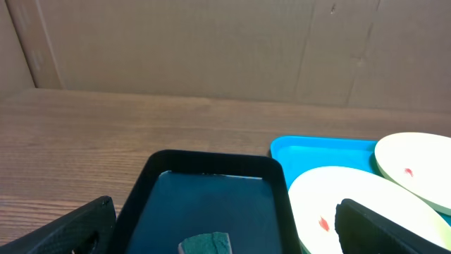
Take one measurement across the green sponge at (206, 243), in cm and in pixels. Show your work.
Physical span ≈ 4.8 cm
Opposite edges: (180, 243), (230, 243)
Apparent span = 230 − 180 = 50 px
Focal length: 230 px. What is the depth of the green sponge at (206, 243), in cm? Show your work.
Distance from the camera = focal length × physical span ÷ apparent span = 230 × 4.8 ÷ 50 = 22.1 cm
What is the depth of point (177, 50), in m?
0.574
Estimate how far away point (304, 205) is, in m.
0.293
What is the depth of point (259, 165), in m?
0.334
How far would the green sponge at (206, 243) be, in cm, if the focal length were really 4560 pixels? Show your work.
Distance from the camera = focal length × physical span ÷ apparent span = 4560 × 4.8 ÷ 50 = 437.8 cm
